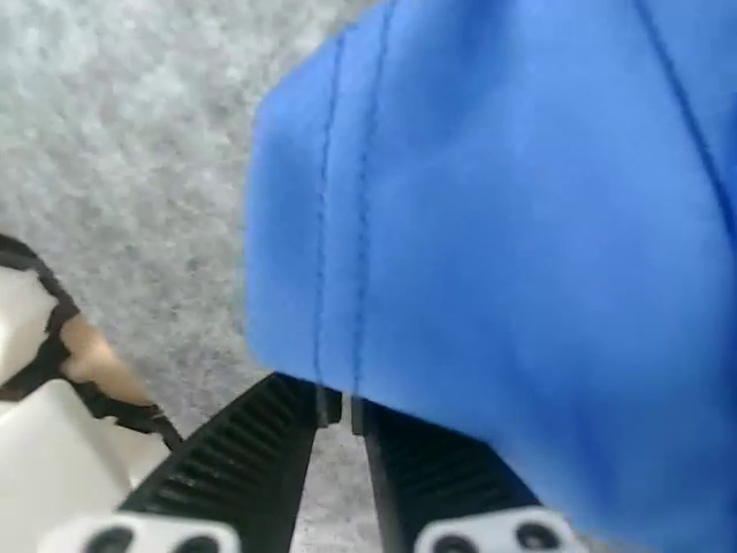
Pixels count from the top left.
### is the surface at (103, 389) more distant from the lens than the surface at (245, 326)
Yes.

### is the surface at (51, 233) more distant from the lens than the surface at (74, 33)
Yes.

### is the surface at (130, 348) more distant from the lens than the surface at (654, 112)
Yes.

